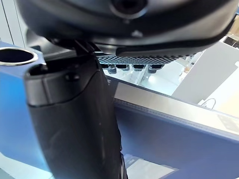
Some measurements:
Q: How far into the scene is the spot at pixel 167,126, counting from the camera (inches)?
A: Roughly 4.3 inches from the viewpoint.
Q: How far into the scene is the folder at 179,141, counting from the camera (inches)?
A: Roughly 4.6 inches from the viewpoint.
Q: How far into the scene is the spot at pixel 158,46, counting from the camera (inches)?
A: Roughly 2.4 inches from the viewpoint.
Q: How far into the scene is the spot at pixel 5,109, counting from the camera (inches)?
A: Roughly 4.5 inches from the viewpoint.
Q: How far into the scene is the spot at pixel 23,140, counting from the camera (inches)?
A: Roughly 5.5 inches from the viewpoint.
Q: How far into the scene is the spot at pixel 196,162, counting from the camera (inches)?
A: Roughly 5.1 inches from the viewpoint.
